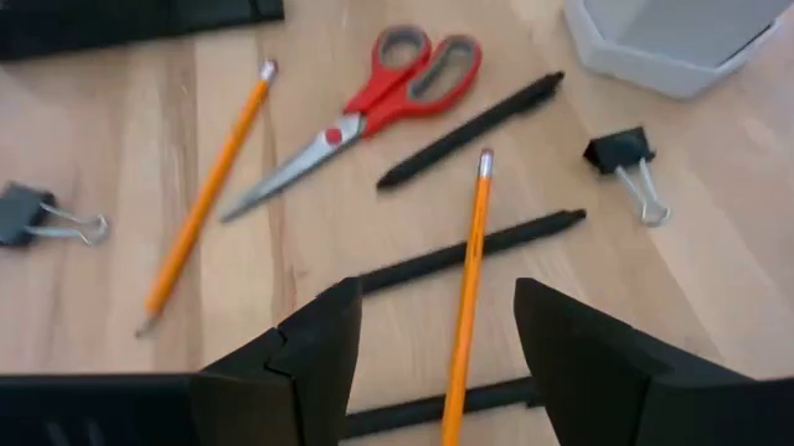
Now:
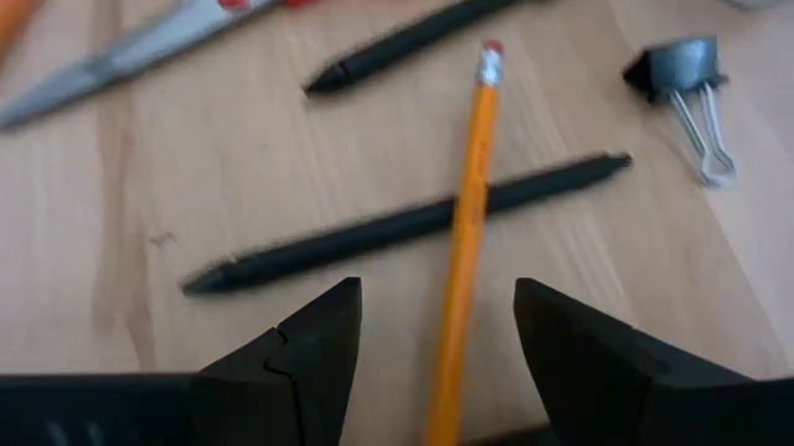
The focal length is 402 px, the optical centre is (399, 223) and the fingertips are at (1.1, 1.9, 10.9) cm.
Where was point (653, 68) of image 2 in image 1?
[598, 152]
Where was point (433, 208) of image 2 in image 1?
[452, 249]
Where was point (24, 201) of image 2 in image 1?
[234, 258]
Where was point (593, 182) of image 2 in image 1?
[561, 229]
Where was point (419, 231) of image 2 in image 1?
[445, 263]
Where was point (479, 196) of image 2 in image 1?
[478, 241]
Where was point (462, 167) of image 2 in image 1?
[469, 224]
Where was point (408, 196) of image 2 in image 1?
[439, 245]
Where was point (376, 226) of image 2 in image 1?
[418, 261]
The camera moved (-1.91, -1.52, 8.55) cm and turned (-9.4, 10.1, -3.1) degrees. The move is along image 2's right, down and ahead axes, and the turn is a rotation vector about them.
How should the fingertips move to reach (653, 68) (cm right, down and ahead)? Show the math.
Match in image 1: (598, 152)
Lens distortion: small
With the camera's turn undone = (598, 152) rotated by (9.4, -10.1, 3.1) degrees = (527, 98)
Disparity in x = 527 - 653 = -126 px
Pixels from centre = 527 - 399 = 128 px
Depth = (focal length × move right - pixels from centre × move ahead) / disparity = (402 × (-1.91) - 128 × 8.55) / (-126) = (-767.82 - 1094.4) / (-126) = -1862.22 / (-126) = 14.8 cm
Right of the camera ≈ 9.5 cm
Down from the camera ≈ -5.8 cm
Offset = (right, down, depth) - fingertips = (9.5, -5.8, 14.8) - (1.1, 1.9, 10.9) = (8.4, -7.7, 3.9) cm
Between the fingers? no
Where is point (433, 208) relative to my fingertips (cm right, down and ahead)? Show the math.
Match in image 1: (452, 249)
Lens distortion: small
With the camera's turn undone = (452, 249) rotated by (9.4, -10.1, 3.1) degrees = (381, 184)
Disparity in x = 381 - 433 = -52 px
Pixels from centre = 381 - 399 = -18 px
Depth = (focal length × move right - pixels from centre × move ahead) / disparity = (402 × (-1.91) - (-18) × 8.55) / (-52) = (-767.82 - (-153.9)) / (-52) = -613.92 / (-52) = 11.8 cm
Right of the camera = (x - centre x) × depth / focal length = (433 - 399) × 11.8 / 402 = 1.0 cm
Down from the camera = (y - centre y) × depth / focal length = (208 - 223) × 11.8 / 402 = -0.4 cm
Offset = (right, down, depth) - fingertips = (1.0, -0.4, 11.8) - (1.1, 1.9, 10.9) = (-0.1, -2.3, 0.9) cm
Between the fingers? no
